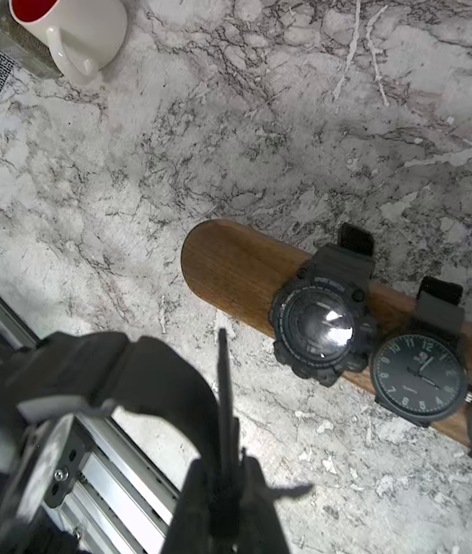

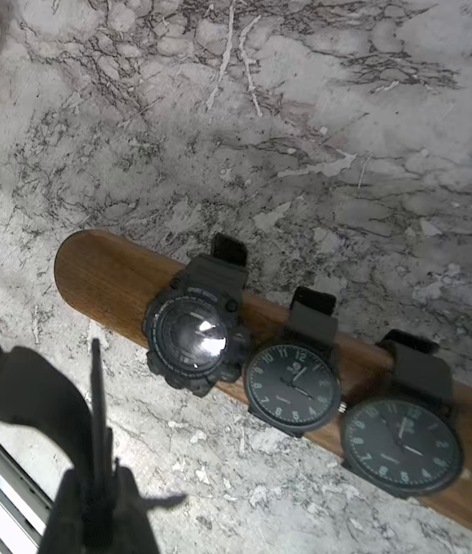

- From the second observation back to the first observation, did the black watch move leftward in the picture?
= no
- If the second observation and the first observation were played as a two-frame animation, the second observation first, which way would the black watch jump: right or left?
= right
